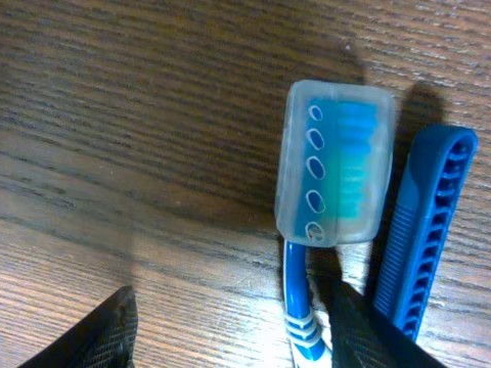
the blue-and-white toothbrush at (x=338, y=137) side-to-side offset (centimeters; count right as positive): 2.7
